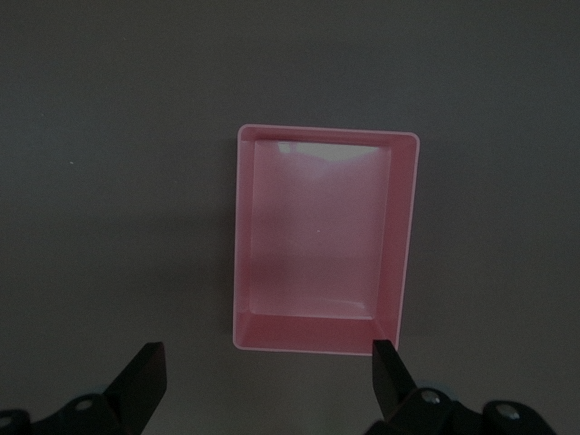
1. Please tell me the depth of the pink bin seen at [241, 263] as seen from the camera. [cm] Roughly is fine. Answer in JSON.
{"answer_cm": 52}
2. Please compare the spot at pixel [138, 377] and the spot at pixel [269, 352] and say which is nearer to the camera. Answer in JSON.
{"answer": "spot at pixel [138, 377]"}
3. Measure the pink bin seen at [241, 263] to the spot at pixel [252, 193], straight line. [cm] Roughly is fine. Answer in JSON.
{"answer_cm": 12}
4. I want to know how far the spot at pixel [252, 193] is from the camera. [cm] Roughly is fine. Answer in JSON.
{"answer_cm": 57}
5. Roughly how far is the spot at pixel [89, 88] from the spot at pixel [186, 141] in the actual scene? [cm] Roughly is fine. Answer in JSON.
{"answer_cm": 17}
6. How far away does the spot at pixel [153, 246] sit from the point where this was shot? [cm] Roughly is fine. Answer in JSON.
{"answer_cm": 59}
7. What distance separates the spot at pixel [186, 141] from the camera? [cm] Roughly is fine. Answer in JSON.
{"answer_cm": 56}
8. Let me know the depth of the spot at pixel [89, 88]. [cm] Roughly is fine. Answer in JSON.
{"answer_cm": 55}
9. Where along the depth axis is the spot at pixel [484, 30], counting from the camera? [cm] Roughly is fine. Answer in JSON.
{"answer_cm": 52}
